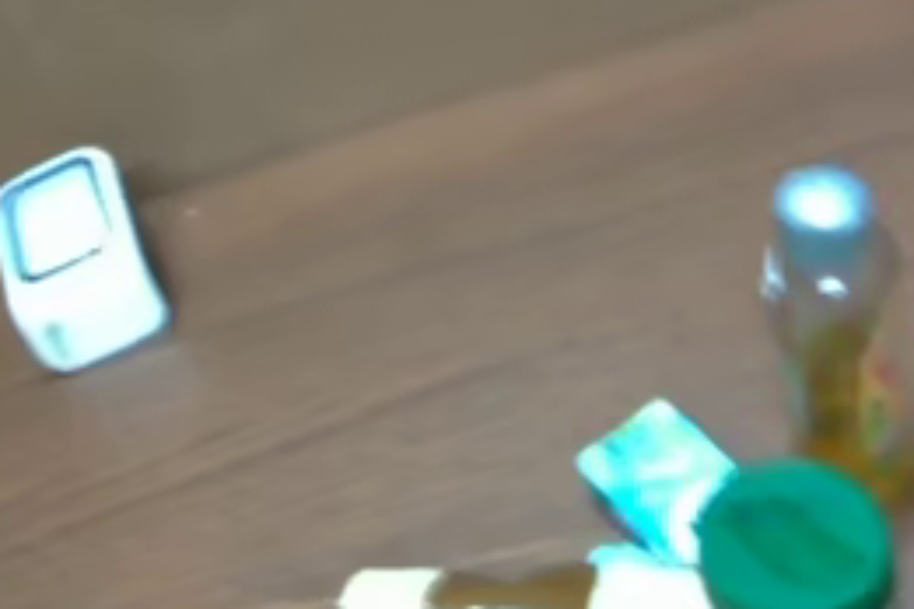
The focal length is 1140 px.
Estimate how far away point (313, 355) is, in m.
0.680
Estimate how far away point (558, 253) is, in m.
0.660
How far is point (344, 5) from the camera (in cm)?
76.4
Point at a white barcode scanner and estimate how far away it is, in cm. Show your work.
Location: (82, 292)
Edge pixels: (36, 166), (105, 354)
Apparent size = √((105 - 36)² + (354 - 166)²) = 200 px
True size ≈ 13.9 cm
Depth = focal length · true size / apparent size = 1140 · 13.9 / 200 = 79.2 cm
